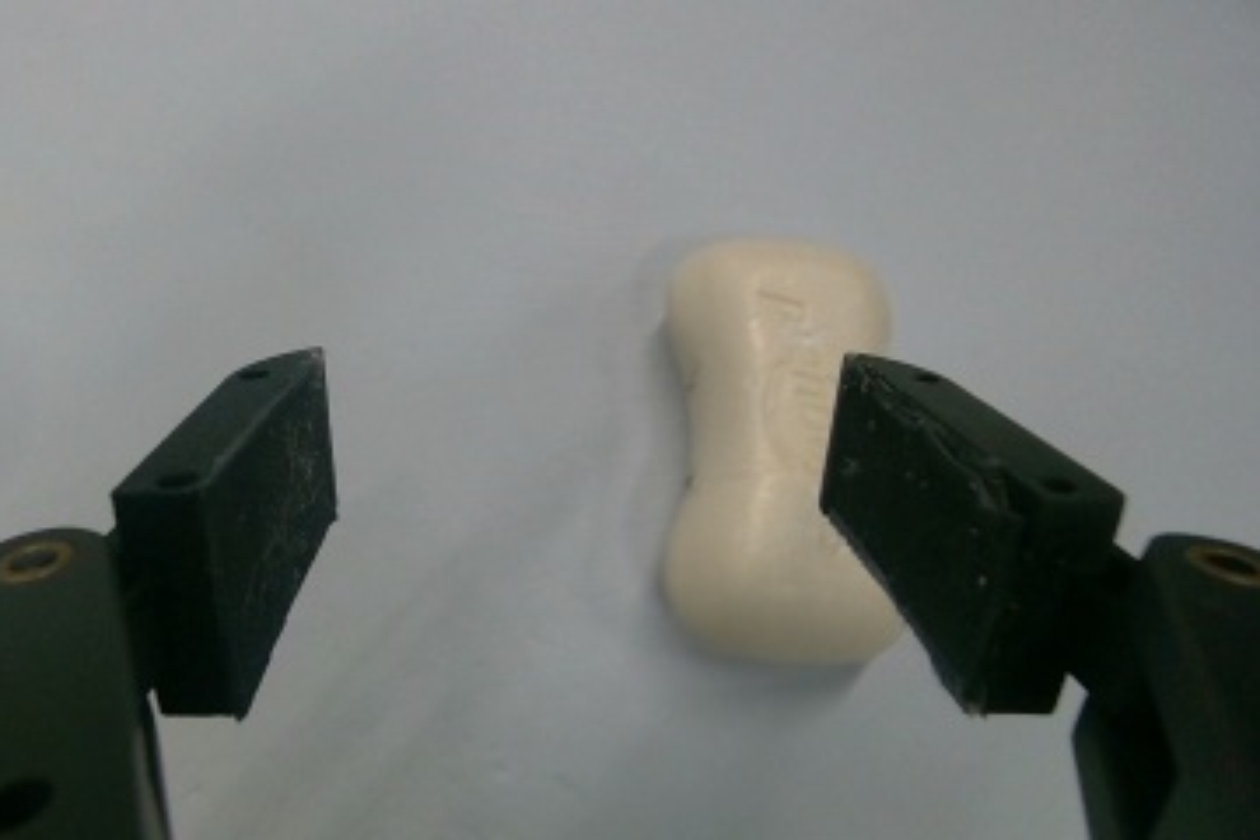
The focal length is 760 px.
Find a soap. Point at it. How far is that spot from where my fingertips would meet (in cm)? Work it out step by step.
Where the fingertips would meet: pixel (565, 387), depth ≈ 10.8 cm
Soap: pixel (764, 435), depth ≈ 15.5 cm
Ahead = object depth - fingertip depth = 15.5 - 10.8 = 4.7 cm
Right of the fingertips ≈ 4.3 cm
Down from the fingertips ≈ 0.8 cm
Total distance = sqrt(ahead^2 + right^2 + down^2) = sqrt(4.7^2 + 4.3^2 + 0.8^2) = 6.4 cm
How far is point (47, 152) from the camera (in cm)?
19.7
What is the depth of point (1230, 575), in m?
0.067
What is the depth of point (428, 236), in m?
0.198
